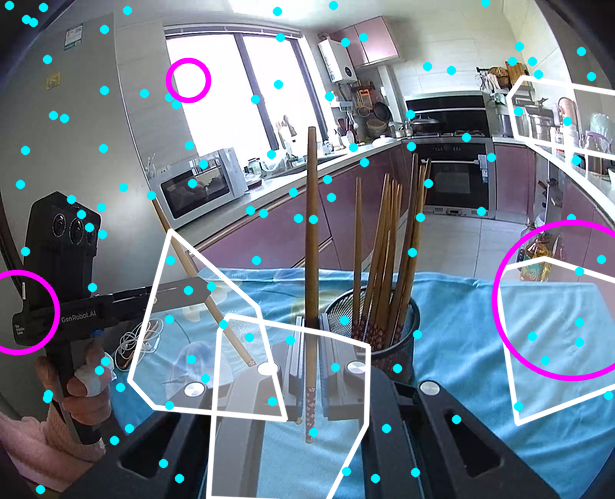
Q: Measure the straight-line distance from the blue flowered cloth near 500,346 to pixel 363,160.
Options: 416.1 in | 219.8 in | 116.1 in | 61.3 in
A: 61.3 in
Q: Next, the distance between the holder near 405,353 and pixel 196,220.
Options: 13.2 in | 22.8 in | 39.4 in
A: 39.4 in
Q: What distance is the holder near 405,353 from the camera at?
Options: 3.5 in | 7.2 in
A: 7.2 in
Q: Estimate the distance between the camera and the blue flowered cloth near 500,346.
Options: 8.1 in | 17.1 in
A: 8.1 in
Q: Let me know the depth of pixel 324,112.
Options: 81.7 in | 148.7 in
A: 81.7 in
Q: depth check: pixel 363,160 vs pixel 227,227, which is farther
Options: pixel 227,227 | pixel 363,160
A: pixel 363,160
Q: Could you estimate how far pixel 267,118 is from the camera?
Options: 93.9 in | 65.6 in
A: 65.6 in
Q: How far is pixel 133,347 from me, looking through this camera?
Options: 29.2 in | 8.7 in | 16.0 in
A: 16.0 in
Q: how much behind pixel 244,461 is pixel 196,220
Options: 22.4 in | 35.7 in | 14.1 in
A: 35.7 in
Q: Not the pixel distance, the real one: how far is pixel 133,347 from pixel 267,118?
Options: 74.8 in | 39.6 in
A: 74.8 in
